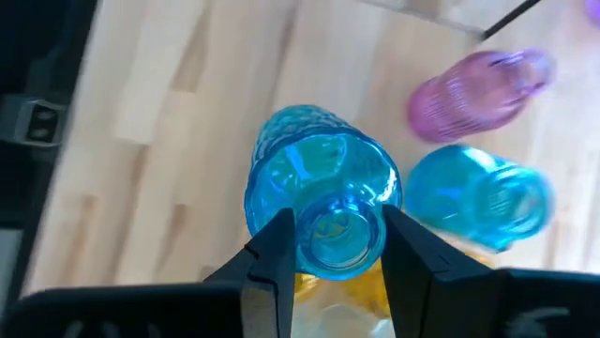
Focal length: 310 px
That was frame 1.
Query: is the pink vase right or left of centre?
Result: right
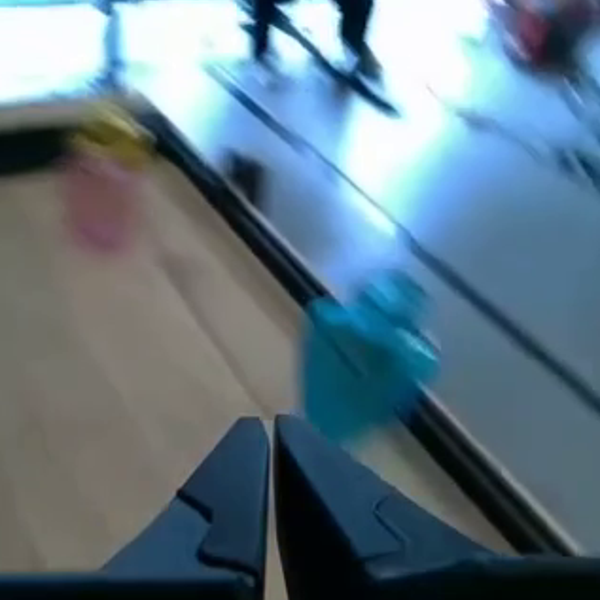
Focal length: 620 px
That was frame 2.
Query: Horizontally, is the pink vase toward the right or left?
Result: left
